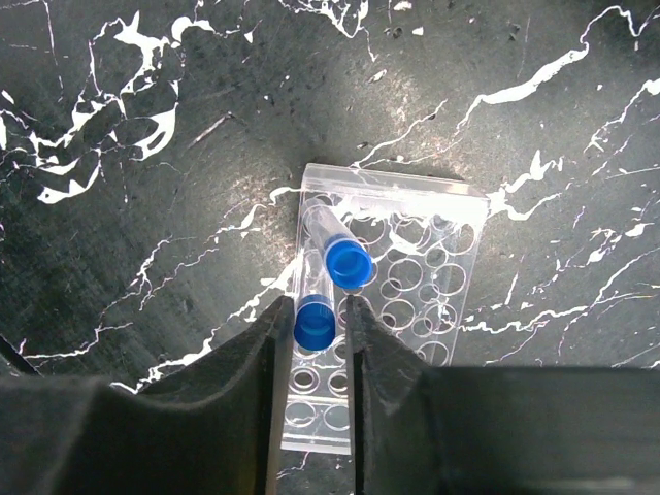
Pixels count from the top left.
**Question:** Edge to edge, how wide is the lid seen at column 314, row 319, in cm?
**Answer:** 1.2cm.

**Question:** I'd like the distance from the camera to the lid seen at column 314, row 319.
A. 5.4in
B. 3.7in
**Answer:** A

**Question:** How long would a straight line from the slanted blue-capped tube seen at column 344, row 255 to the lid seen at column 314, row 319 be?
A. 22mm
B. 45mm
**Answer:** A

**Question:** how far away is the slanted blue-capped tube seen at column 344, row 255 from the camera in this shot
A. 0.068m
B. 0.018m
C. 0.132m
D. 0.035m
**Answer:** C

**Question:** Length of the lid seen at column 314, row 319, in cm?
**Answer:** 1.8cm.

